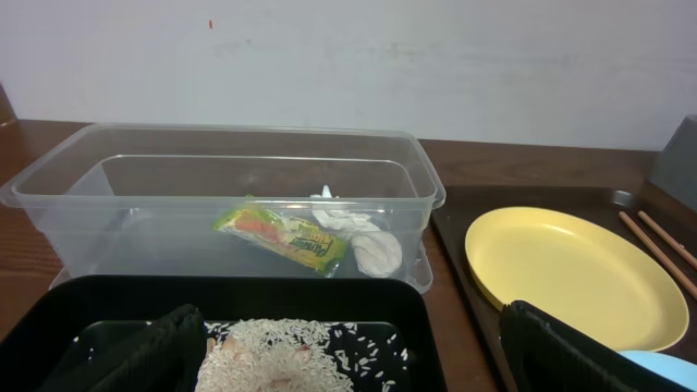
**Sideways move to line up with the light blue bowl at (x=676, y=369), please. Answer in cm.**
For the light blue bowl at (x=676, y=369): 20.2 cm right.

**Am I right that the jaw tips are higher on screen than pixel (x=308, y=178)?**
No.

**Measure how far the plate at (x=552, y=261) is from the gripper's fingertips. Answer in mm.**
The plate at (x=552, y=261) is 333 mm away.

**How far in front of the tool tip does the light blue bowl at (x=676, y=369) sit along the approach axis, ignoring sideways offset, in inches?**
Roughly 3.1 in ahead of the tips.

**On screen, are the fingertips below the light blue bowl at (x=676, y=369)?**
No.

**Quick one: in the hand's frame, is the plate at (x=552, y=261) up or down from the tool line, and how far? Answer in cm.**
The up/down move of the end effector in its own frame that lines it up with the plate at (x=552, y=261) is 14.4 cm down.

